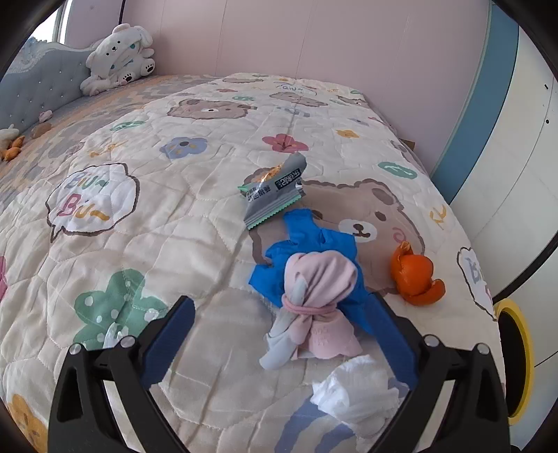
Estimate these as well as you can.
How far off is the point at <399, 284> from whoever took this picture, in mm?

175 millimetres

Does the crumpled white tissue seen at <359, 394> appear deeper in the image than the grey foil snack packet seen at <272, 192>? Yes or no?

no

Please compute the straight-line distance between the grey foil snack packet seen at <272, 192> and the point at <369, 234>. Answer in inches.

4.7 inches

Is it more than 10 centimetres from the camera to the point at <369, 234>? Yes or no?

yes

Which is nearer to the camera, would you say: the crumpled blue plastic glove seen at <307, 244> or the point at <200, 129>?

the crumpled blue plastic glove seen at <307, 244>

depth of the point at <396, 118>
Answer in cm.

116.8 centimetres

